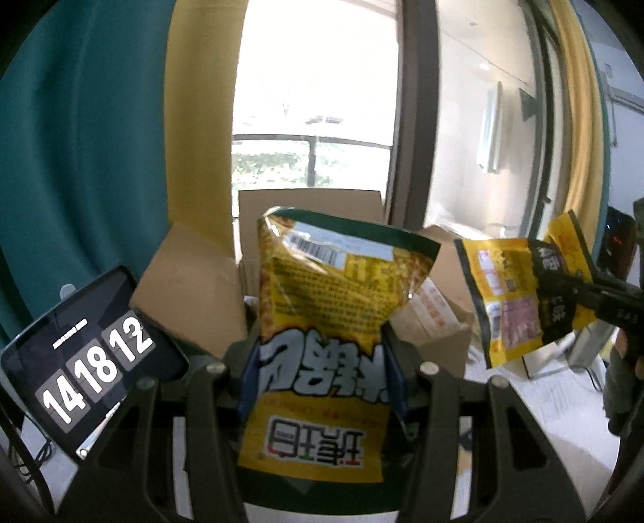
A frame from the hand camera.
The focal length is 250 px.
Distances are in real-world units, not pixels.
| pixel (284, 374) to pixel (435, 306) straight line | 11 inches |
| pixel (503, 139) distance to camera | 46 inches |
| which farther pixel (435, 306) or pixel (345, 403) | pixel (435, 306) |
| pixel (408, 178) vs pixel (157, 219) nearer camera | pixel (157, 219) |
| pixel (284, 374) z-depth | 3 inches |
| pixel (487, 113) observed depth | 47 inches |
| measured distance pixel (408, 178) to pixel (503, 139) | 56 inches |
